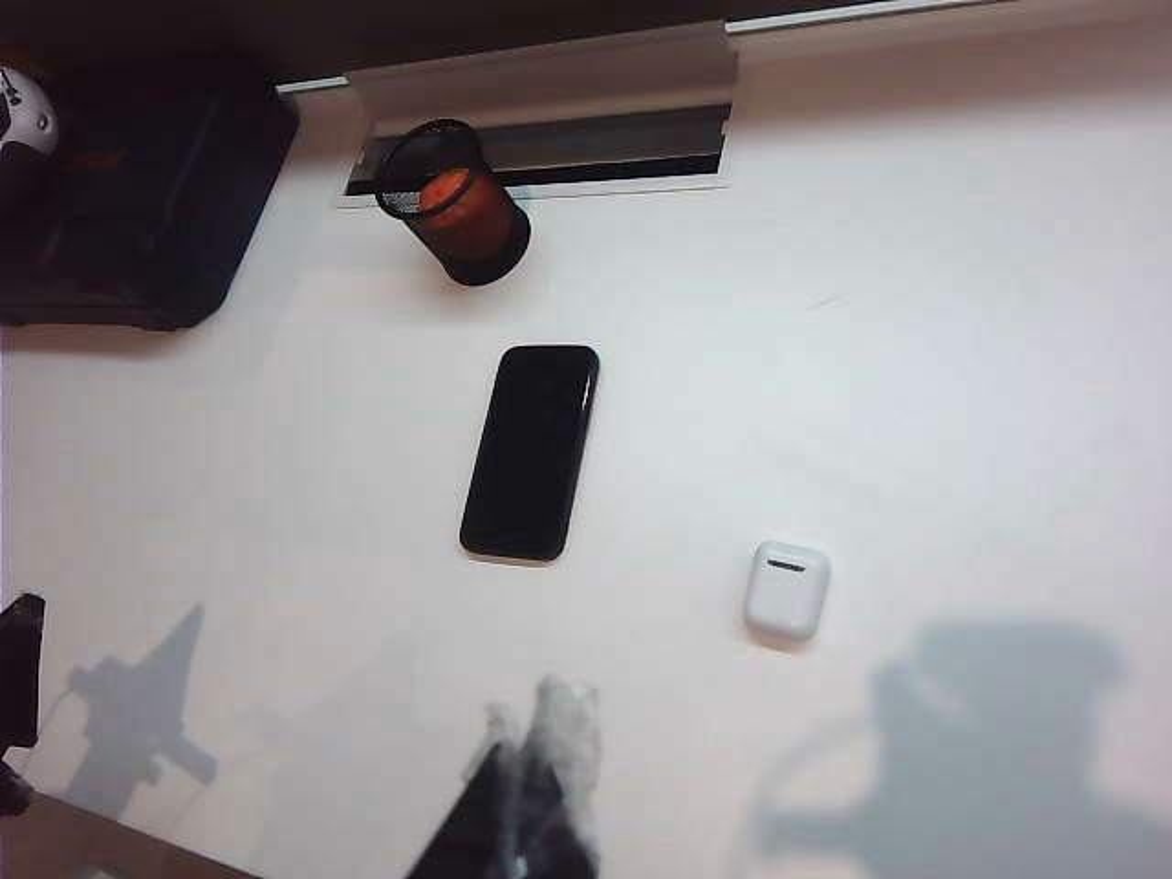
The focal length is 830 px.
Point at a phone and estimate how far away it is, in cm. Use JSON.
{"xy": [519, 504], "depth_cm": 58.6}
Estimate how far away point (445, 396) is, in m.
0.66
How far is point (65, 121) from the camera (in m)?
0.87
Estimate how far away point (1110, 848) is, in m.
0.40
